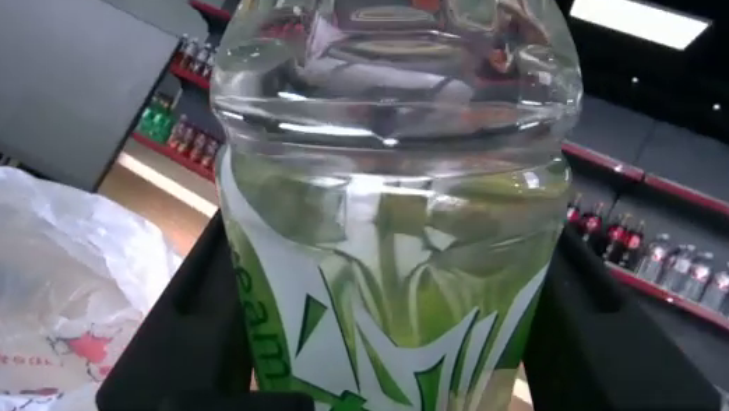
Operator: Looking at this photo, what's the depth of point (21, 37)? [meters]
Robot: Around 0.705 m.
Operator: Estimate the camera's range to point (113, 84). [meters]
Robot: Around 0.705 m.
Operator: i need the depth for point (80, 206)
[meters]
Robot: Around 0.503 m.
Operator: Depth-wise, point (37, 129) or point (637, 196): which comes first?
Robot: Point (37, 129).
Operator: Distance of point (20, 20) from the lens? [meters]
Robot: Around 0.706 m.
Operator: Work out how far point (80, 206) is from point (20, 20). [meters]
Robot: Around 0.434 m.
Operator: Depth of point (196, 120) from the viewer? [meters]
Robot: Around 2.070 m.
